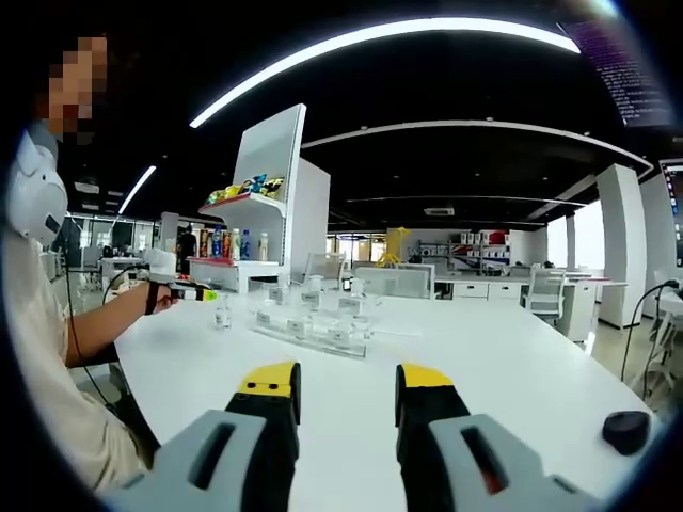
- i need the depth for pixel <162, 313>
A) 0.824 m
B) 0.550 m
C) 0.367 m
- B)
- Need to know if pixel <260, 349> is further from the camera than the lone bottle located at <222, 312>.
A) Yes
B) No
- B)
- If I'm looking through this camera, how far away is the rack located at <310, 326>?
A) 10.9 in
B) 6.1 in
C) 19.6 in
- C)
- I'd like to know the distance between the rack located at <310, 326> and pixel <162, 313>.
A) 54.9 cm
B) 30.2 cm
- A)
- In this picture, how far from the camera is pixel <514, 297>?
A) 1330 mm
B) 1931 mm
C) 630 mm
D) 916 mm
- B)
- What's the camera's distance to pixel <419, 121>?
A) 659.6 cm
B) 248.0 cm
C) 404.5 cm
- B)
